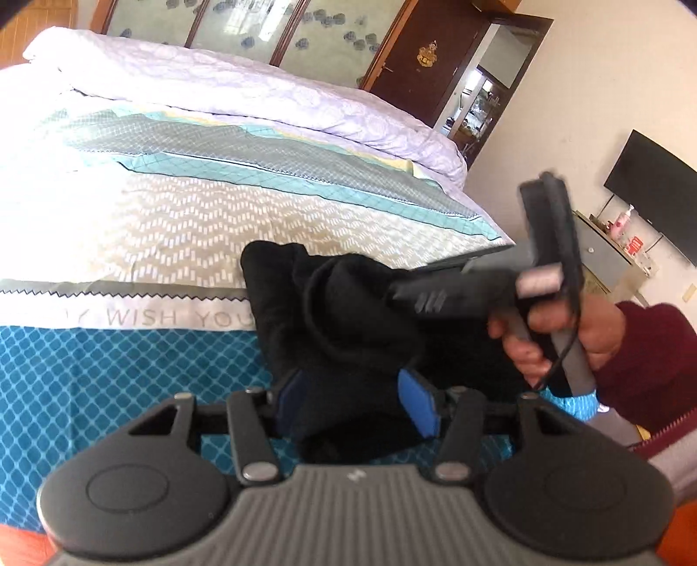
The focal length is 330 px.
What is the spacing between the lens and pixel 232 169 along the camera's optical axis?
1.699 feet

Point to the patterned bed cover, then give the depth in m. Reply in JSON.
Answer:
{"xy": [131, 218], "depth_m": 0.311}

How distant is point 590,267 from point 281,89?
1.357m

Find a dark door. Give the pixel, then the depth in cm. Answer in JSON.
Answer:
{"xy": [427, 57], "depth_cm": 203.2}

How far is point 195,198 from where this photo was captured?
401 mm

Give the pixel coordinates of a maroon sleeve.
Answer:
(645, 357)

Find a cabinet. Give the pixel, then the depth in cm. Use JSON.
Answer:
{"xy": [610, 248], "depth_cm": 99.2}

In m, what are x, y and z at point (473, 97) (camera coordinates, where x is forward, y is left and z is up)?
(2.417, -1.070, 1.861)

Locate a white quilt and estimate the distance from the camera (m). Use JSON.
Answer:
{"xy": [262, 87], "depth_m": 0.880}

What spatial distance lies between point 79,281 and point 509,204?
2.156 m

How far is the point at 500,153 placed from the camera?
1.939 m

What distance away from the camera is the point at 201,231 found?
35.1 cm

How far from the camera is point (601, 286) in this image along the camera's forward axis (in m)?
1.026

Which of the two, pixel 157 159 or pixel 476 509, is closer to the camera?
pixel 476 509

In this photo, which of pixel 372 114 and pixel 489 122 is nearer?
pixel 372 114

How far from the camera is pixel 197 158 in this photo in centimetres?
49.4

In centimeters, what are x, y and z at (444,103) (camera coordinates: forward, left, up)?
(245.6, -79.4, 176.8)

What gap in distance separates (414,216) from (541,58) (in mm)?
2113

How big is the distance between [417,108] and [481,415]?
2889 millimetres

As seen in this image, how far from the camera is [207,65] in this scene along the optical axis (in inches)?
33.91

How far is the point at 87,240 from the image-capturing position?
9.95 inches

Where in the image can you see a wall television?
(654, 192)

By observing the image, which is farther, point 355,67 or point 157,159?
point 355,67
